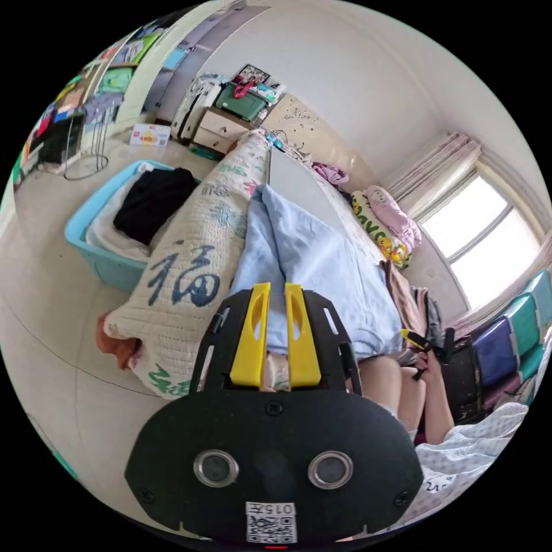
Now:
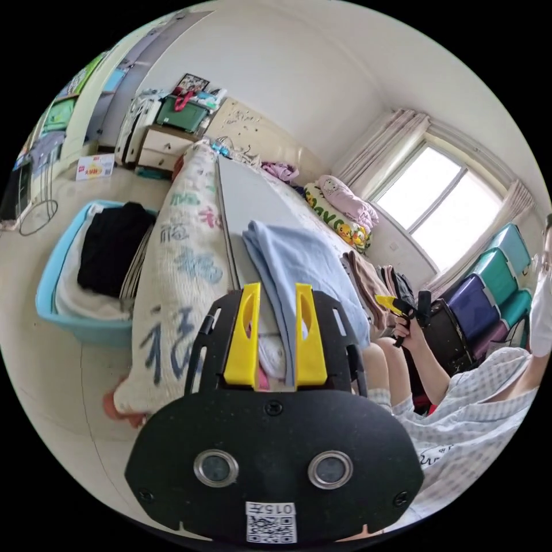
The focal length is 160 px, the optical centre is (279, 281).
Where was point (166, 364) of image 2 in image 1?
[168, 286]
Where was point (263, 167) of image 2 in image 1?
[314, 167]
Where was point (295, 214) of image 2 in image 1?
[338, 215]
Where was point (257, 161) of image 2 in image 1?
[309, 159]
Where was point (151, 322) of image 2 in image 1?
[169, 251]
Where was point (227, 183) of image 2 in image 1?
[277, 169]
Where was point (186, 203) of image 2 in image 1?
[233, 172]
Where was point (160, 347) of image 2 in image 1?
[168, 271]
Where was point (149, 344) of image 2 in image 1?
[159, 268]
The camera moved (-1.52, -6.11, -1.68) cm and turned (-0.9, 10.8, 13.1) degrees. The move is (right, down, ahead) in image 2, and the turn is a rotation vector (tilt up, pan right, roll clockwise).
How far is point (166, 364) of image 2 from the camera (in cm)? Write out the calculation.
Match in image 1: (168, 286)
Lens distortion: too large to triangulate
Depth ≈ 14.8 cm
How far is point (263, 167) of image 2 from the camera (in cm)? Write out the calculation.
Match in image 1: (314, 167)
Lens distortion: too large to triangulate
Depth ≈ 169.9 cm
